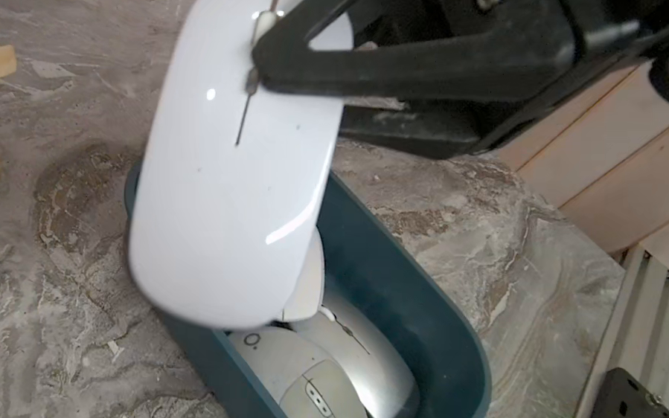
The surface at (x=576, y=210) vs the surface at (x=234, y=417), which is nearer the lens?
The surface at (x=234, y=417)
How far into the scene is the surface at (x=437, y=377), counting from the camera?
37.3 cm
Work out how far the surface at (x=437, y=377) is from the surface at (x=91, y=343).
23.4 cm
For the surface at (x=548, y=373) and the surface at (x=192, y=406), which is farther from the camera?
The surface at (x=548, y=373)
